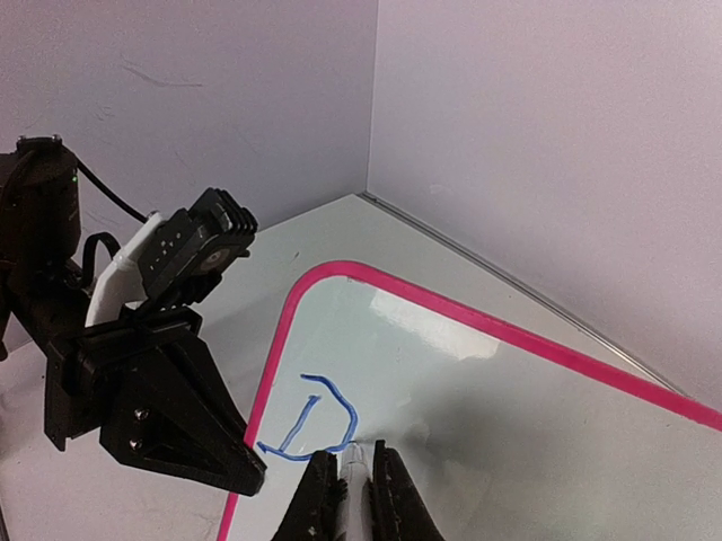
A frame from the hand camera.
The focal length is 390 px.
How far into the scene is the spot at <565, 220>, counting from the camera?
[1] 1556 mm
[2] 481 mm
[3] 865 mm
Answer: 2
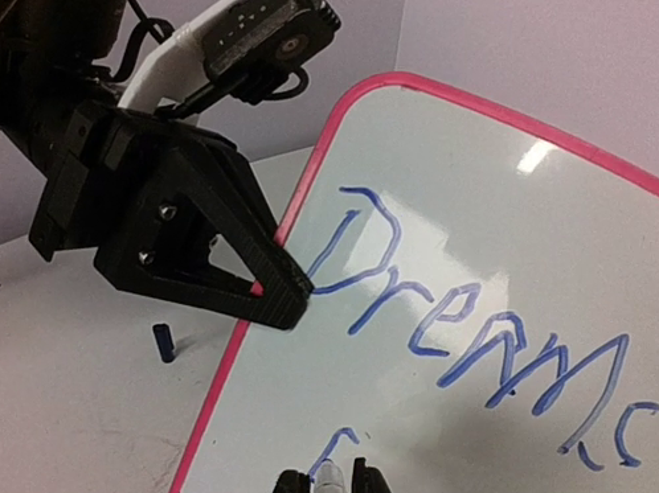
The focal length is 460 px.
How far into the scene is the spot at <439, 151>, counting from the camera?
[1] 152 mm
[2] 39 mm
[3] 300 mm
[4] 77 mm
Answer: 1
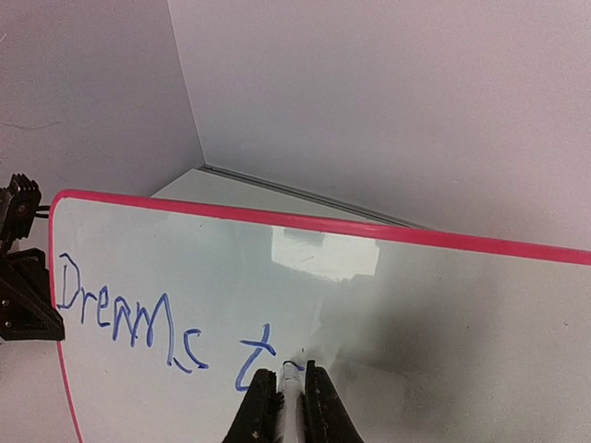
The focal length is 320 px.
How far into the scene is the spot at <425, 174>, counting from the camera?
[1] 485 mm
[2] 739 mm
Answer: 1
